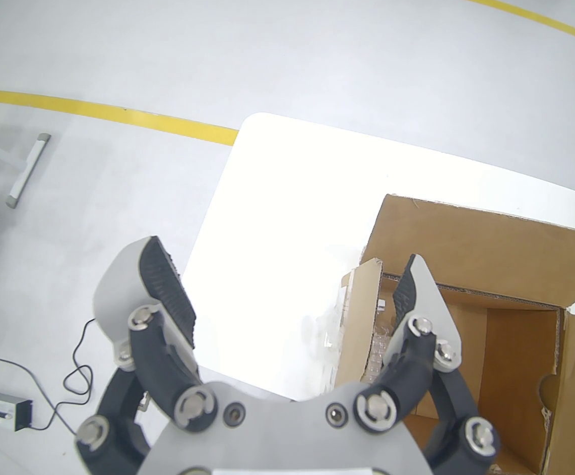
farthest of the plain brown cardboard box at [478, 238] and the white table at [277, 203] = white table
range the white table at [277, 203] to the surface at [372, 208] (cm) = 21.0
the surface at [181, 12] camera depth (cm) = 78.2
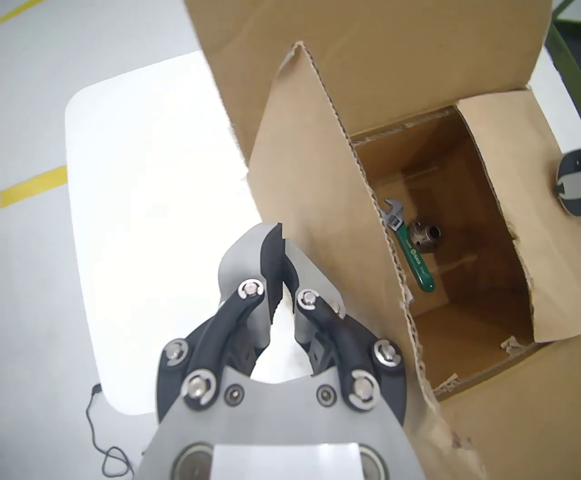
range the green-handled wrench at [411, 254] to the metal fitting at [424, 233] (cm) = 3.6
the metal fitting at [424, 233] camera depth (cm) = 31.1
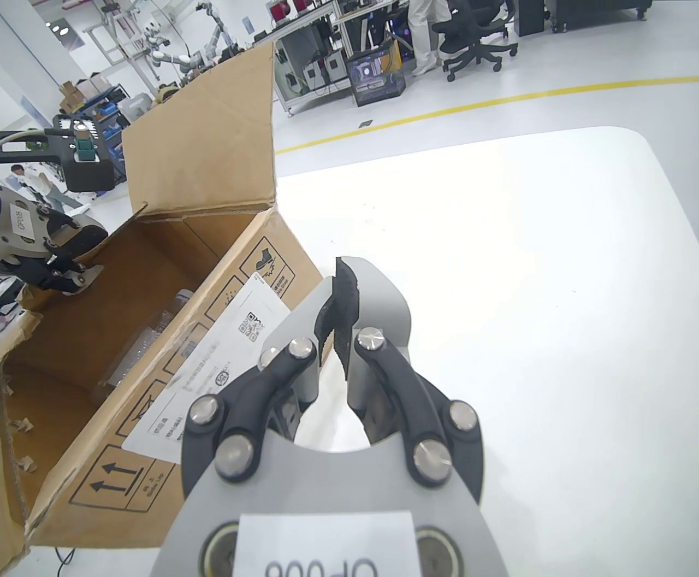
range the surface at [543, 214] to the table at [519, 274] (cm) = 9.5
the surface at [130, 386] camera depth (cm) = 13.5
